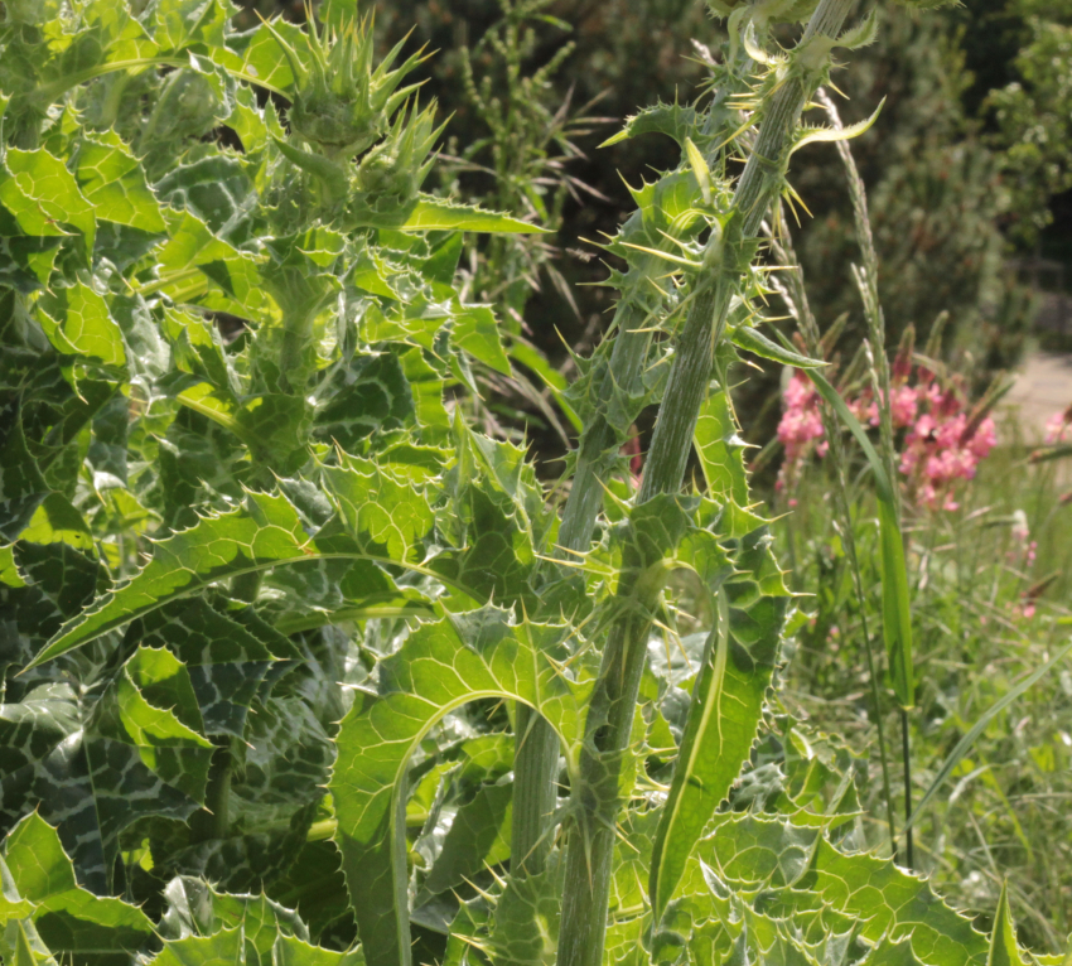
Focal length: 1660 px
Operator: Is the green leaf located at (261,549) less than 91 cm from the camera? Yes or no?
Robot: yes
Operator: Checking: how far is the surface at (207,676) from my camera right now, in cm? Number only.
Robot: 73.9
Operator: How far off is the thick ribbed stem located at (574,536) from whoever took this picture, in cm? Number only.
Robot: 66.4
Operator: Measure how far the green leaf located at (261,549) and the thistle rosette located at (343,88) are from each other. (in cm) Number only.
Robot: 20.6
Operator: In this image, is the green stem located at (882,381) over 60 cm away from the camera? Yes or no?
Robot: yes
Operator: distance camera the thistle rosette located at (343,88)
(in cm) Number only.
Robot: 71.7
Operator: How far away does the surface at (114,773) sit from the point where this was shot, in cm? Number only.
Robot: 72.3
Operator: Is distance camera to the surface at (46,718) smaller than 100 cm? Yes or no?
Robot: yes
